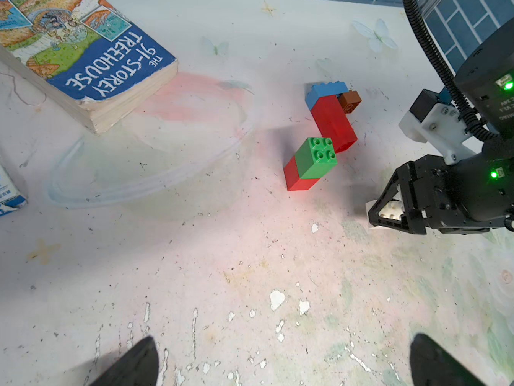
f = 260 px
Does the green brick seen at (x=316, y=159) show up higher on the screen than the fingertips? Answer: yes
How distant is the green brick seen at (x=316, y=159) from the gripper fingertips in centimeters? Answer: 21.4 cm
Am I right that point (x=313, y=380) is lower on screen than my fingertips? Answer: yes
